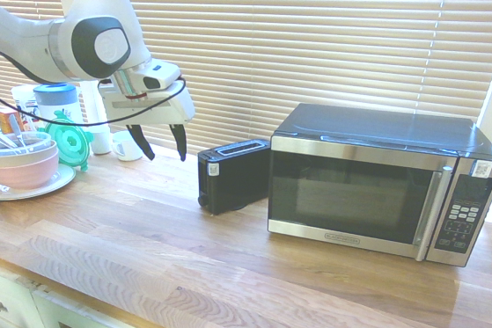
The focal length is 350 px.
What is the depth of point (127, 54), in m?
0.571
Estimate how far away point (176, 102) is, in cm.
65.7
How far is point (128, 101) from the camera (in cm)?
69.9
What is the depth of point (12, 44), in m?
0.530
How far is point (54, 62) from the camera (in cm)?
53.8
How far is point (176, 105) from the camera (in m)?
0.665
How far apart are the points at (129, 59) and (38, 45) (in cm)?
13.8
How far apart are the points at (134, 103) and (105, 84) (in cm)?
7.2
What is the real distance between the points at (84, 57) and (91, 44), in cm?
2.2
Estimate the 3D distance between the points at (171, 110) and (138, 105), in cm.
7.2
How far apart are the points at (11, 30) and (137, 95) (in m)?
0.207
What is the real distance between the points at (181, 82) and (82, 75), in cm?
17.9
